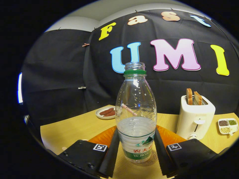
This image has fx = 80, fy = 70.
Q1. Estimate the distance between the camera and the surface at column 183, row 129. In inches, please. Answer in JSON.
A1. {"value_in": 6.5}

Q2. Estimate the distance that separates the surface at column 81, row 42 and the surface at column 193, row 112. In inches, please. Answer in JSON.
A2. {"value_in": 59.5}

Q3. If I'm looking through this camera, how far away is the surface at column 107, row 77 in inches? Answer in JSON.
A3. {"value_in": 34.1}

